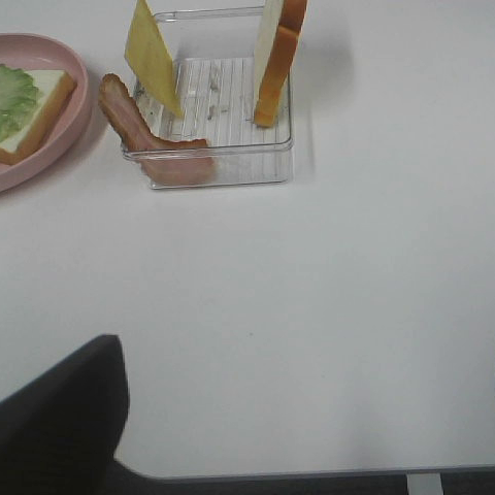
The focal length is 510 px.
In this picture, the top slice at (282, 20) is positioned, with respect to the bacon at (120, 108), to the right.
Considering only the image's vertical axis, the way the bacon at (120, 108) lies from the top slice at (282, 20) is down.
